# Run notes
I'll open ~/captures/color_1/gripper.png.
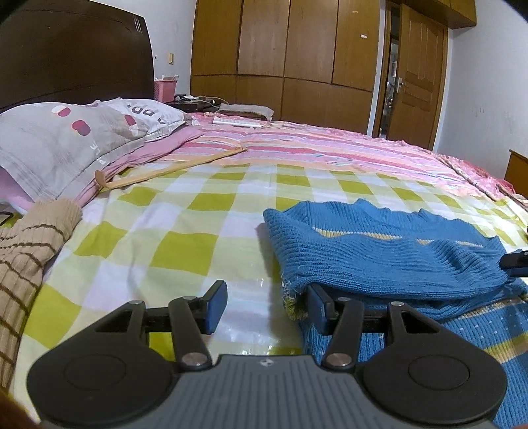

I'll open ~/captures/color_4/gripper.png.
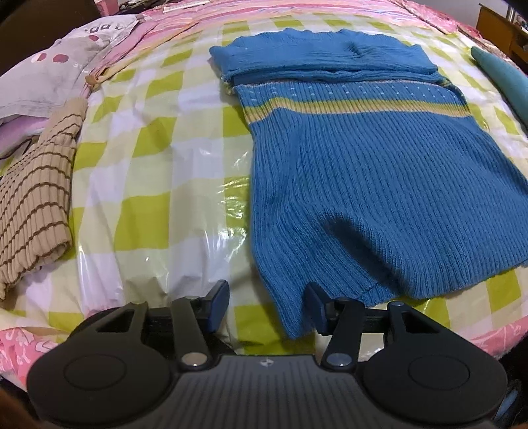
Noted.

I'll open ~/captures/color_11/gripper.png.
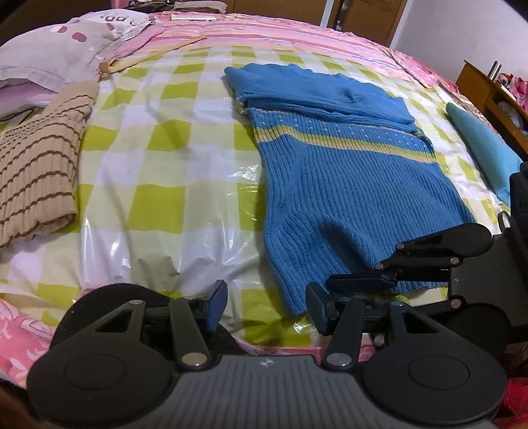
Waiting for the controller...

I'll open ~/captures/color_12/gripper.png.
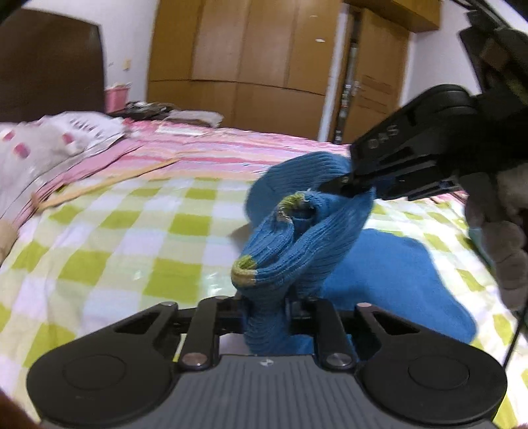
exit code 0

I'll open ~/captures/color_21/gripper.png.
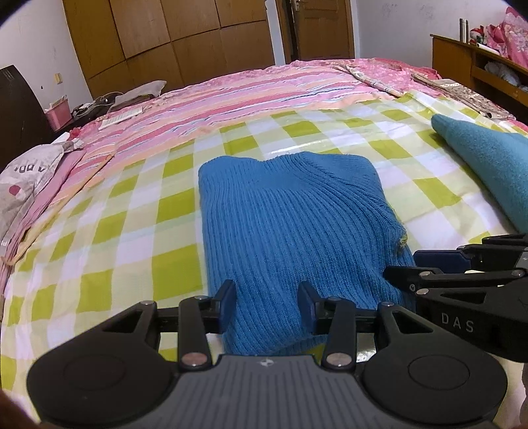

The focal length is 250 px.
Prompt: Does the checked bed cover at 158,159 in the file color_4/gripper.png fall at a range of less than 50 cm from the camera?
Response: Yes.

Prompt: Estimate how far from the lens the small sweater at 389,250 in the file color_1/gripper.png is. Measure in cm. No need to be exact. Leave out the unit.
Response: 22

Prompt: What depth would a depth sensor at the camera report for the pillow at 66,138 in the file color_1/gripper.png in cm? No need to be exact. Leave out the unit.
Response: 28

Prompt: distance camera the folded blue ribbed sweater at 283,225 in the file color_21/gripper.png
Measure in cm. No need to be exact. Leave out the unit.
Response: 20

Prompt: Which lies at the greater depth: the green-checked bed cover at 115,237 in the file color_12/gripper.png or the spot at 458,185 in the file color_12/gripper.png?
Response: green-checked bed cover at 115,237 in the file color_12/gripper.png

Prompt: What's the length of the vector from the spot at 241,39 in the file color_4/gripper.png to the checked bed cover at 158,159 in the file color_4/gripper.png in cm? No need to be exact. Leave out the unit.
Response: 26

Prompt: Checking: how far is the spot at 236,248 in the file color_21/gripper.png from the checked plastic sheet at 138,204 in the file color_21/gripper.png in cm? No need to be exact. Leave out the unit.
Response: 23

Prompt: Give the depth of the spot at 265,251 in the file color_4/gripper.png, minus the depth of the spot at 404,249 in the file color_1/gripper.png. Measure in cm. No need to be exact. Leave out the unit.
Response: -5

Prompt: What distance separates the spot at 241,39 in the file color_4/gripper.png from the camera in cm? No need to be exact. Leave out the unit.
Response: 32

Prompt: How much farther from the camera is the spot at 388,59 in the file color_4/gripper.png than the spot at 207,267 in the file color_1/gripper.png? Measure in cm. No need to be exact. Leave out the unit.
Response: 4

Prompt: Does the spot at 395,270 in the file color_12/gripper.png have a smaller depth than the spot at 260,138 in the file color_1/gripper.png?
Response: Yes.

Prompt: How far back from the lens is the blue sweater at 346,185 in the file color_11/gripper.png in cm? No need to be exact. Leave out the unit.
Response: 26

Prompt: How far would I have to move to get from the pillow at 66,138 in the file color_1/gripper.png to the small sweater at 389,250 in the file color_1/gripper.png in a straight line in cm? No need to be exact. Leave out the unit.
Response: 48

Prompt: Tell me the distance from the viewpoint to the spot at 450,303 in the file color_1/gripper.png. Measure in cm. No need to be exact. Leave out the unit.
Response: 17

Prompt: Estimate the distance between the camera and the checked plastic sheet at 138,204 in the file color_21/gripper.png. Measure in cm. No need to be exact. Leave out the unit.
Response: 34

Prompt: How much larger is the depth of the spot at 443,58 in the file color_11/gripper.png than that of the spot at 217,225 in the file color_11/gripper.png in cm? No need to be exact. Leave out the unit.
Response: 138

